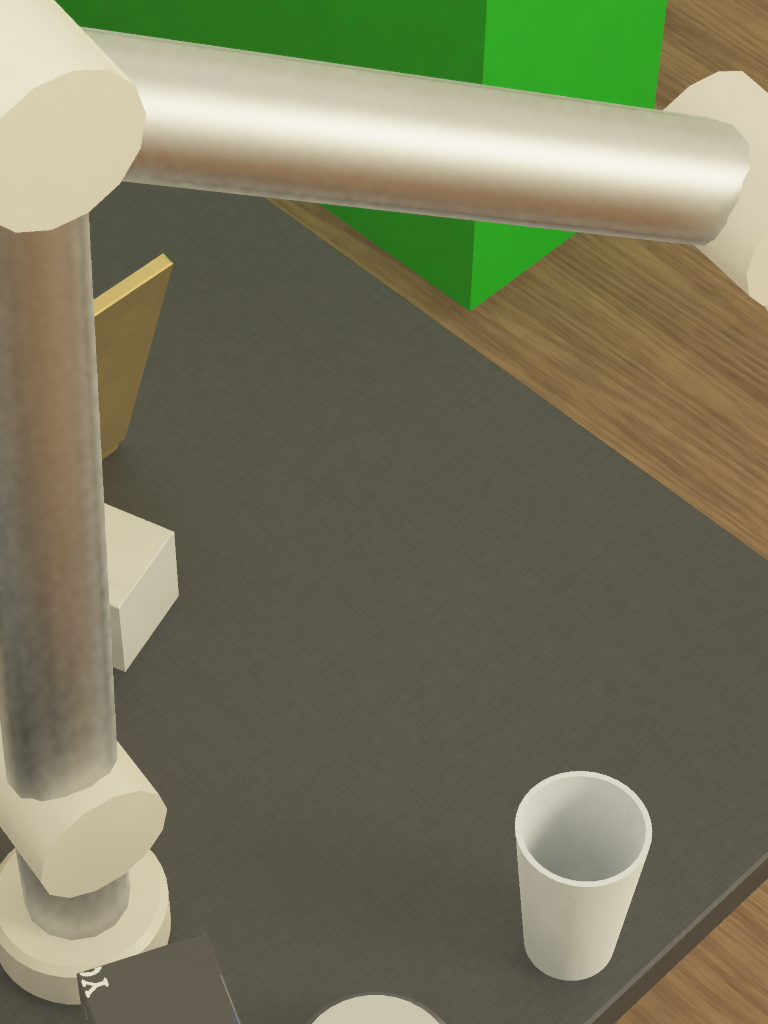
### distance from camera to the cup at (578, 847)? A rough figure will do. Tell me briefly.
Measured from the camera, the cup at (578, 847) is 139cm away.

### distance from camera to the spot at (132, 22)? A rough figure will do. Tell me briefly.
Measured from the camera, the spot at (132, 22) is 271cm away.

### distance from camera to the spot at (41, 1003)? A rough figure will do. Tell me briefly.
Measured from the camera, the spot at (41, 1003) is 139cm away.

